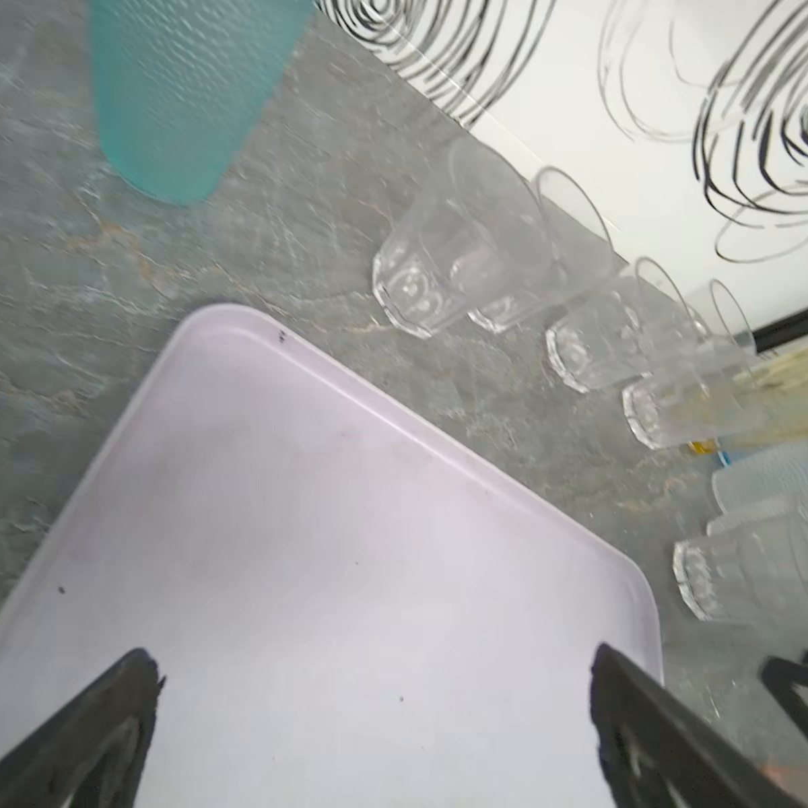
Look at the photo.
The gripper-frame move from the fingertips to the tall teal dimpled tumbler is 2.7 inches to the left, 4.8 inches up and 5.9 inches forward.
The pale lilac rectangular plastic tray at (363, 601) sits 5.4 inches from the gripper's fingertips.
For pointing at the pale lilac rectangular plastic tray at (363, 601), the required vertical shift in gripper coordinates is down.
